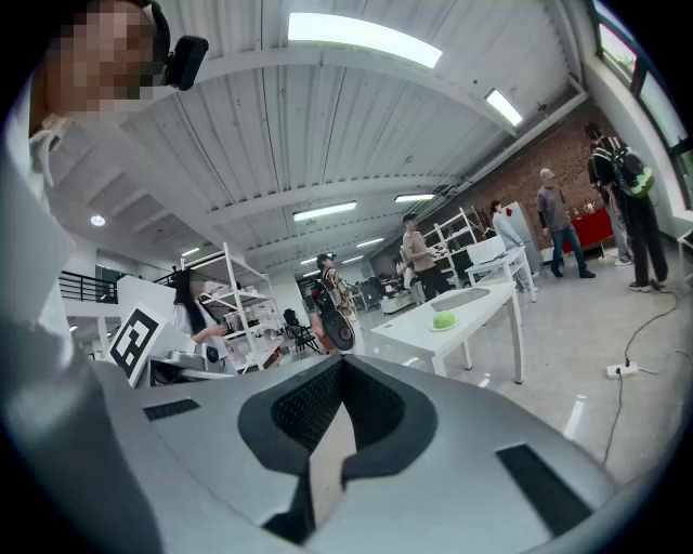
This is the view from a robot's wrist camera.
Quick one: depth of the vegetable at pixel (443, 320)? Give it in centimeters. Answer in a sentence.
As far as I can tell, the vegetable at pixel (443, 320) is 65 centimeters from the camera.
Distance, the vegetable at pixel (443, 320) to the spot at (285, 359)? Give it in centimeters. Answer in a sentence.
The spot at (285, 359) lies at a distance from the vegetable at pixel (443, 320) of about 319 centimeters.
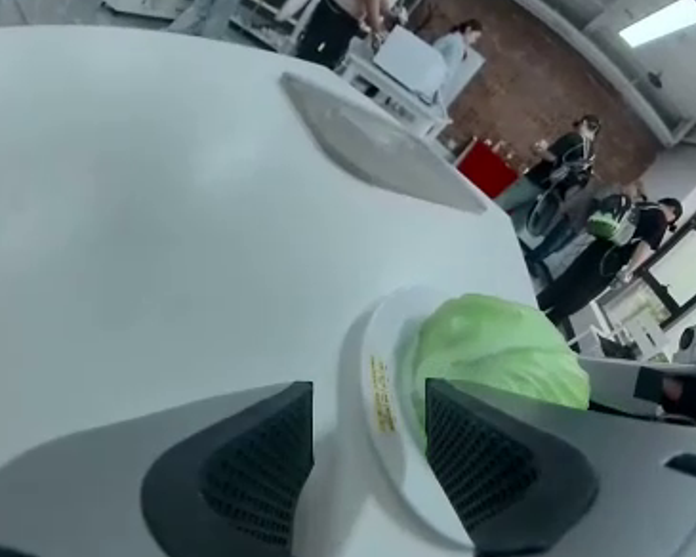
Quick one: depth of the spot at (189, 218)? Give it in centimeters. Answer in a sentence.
As far as I can tell, the spot at (189, 218) is 14 centimeters from the camera.
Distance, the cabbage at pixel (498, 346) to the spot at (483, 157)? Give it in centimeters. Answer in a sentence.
The spot at (483, 157) lies at a distance from the cabbage at pixel (498, 346) of about 359 centimeters.
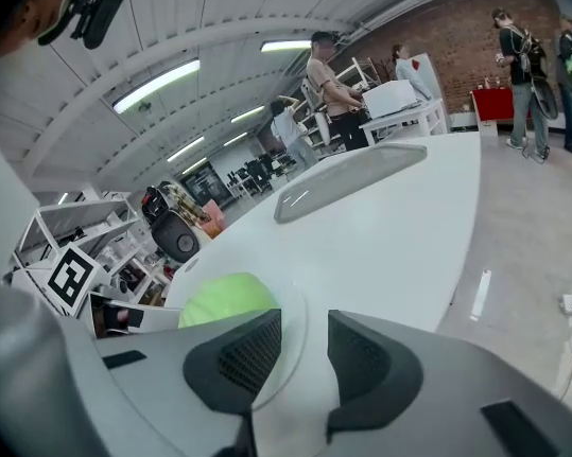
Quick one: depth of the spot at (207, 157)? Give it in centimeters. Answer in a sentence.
As far as I can tell, the spot at (207, 157) is 509 centimeters from the camera.
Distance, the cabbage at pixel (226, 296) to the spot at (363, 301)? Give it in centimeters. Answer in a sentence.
The spot at (363, 301) lies at a distance from the cabbage at pixel (226, 296) of about 11 centimeters.
